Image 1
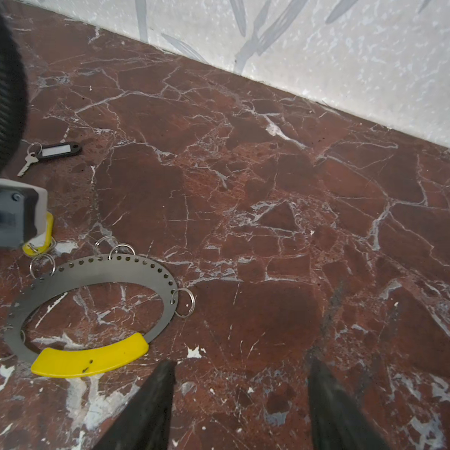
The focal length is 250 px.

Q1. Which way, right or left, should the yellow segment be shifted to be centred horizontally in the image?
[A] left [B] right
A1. B

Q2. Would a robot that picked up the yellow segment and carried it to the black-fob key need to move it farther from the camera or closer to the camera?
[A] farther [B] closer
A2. A

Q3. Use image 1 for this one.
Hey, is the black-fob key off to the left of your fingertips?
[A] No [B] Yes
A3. B

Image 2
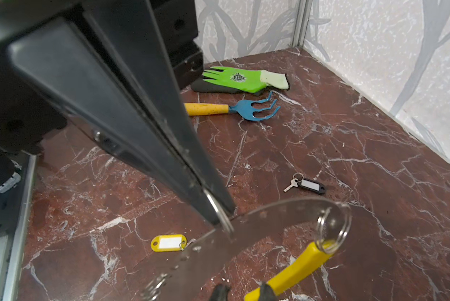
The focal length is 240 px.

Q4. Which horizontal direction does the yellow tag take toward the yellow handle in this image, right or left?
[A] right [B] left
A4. A

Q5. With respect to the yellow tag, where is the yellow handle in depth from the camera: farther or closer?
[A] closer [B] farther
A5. A

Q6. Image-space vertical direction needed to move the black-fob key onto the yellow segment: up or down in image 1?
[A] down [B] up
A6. A

